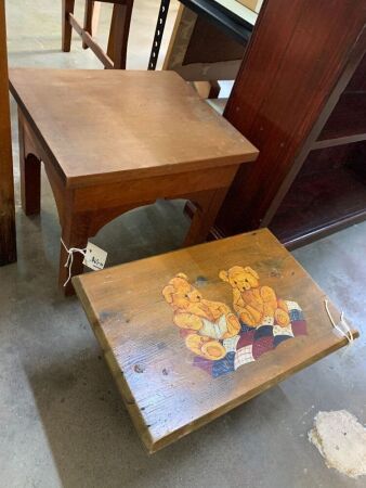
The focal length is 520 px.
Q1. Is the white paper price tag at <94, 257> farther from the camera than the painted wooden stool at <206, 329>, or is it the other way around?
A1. the white paper price tag

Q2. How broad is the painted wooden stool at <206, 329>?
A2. It's about 13.7 inches across.

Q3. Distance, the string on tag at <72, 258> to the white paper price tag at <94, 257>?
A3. roughly 1.6 inches

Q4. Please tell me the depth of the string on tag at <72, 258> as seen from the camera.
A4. I'd say 36.4 inches.

